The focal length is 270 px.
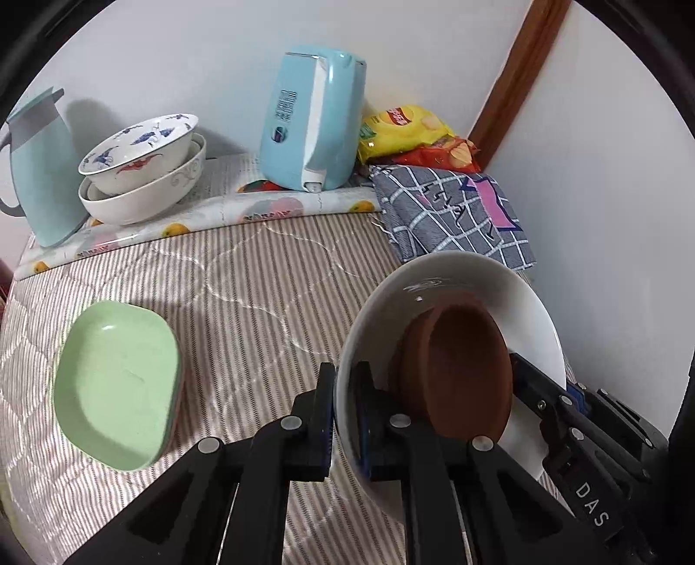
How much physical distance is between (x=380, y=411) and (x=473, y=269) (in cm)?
8.1

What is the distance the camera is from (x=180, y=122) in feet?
0.902

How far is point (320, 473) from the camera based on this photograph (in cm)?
6.6

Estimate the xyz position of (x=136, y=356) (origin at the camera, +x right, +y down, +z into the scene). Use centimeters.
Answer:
(-19.0, 5.0, 18.9)

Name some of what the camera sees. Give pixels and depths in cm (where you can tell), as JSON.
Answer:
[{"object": "blue kettle", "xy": [313, 121]}, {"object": "folded checked cloth", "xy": [451, 213], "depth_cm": 35.0}, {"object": "large white bowl", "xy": [434, 278], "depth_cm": 11.7}, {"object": "striped quilt", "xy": [260, 283], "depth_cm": 27.6}, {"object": "pale thermos jug", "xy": [39, 170]}, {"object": "plain white bowl", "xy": [143, 204], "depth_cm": 22.6}]

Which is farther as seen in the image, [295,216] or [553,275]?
[553,275]

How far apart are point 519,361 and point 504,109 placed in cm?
61.4

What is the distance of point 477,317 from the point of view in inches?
4.69

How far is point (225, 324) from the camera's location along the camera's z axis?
9.61 inches

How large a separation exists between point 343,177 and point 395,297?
30.9 centimetres

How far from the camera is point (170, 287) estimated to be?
24.7 cm

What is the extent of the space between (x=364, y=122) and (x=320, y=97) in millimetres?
177

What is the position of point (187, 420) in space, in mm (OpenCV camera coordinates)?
(-137, 105, 190)

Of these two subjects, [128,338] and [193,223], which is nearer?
[128,338]

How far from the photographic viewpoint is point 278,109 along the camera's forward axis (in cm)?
26.7

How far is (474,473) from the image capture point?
0.057 meters

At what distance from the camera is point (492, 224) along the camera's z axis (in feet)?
1.202

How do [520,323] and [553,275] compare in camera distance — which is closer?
[520,323]
